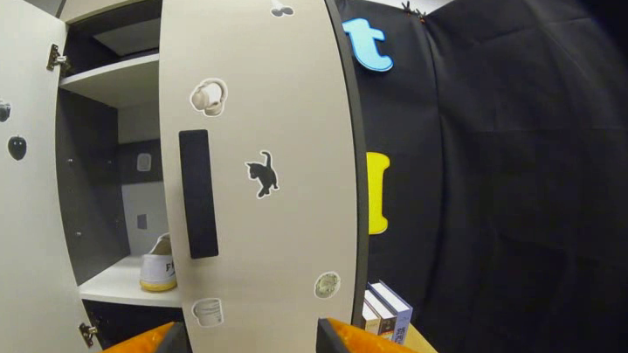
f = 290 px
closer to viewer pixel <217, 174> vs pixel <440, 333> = Pixel <217, 174>
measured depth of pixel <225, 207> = 33.3 cm
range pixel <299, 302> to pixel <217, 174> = 24.2 cm
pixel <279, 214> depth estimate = 36.3 cm
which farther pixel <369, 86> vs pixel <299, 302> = Pixel <369, 86>
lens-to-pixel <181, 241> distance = 30.4 cm
